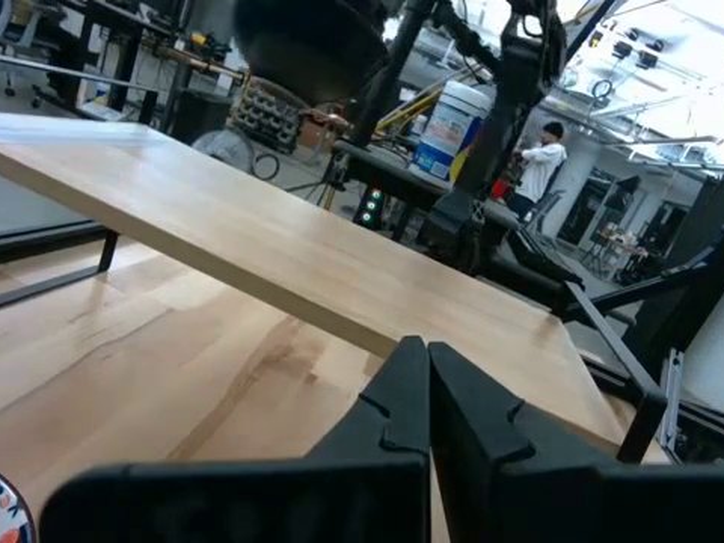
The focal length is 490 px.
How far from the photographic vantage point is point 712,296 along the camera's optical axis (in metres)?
0.784

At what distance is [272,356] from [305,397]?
63mm

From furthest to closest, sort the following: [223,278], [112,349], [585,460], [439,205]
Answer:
[439,205]
[112,349]
[223,278]
[585,460]

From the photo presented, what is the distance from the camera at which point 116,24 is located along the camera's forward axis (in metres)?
3.462

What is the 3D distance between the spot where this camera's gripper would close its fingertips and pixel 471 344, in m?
0.205

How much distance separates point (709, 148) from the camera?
375.5 centimetres

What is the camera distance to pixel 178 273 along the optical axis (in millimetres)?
566

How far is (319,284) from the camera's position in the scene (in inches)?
11.59

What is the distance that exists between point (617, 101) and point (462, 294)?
428.4 cm

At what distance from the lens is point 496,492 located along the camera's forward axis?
6.0 cm

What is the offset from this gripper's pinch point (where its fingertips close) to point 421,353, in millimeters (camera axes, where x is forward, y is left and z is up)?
(-13, 4, 4)

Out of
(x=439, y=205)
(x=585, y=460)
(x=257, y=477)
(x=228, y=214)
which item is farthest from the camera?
(x=439, y=205)

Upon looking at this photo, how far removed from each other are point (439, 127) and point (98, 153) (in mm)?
1002

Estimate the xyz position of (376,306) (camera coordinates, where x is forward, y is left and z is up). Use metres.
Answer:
(0.296, -0.009, -0.022)

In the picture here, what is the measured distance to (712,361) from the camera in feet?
11.224

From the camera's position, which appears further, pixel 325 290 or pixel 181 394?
pixel 181 394

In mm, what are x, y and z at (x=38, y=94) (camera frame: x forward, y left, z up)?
(2806, 1800, 988)

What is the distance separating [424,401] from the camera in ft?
0.245

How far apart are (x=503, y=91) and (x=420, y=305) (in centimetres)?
46.5

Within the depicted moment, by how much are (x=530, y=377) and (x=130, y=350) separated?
1.065ft

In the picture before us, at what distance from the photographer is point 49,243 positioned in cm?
51.5

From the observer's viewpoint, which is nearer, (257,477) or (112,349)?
(257,477)

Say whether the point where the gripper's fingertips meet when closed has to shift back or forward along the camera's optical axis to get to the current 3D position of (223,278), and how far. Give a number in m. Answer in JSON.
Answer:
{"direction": "forward", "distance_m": 0.163}

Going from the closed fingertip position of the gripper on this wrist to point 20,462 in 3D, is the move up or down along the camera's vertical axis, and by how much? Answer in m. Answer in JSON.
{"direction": "down", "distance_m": 0.093}

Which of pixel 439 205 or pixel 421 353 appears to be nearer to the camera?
pixel 421 353

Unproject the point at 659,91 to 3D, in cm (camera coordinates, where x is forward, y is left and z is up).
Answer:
(381.3, -241.2, 146.0)

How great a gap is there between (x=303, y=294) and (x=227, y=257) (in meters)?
0.048
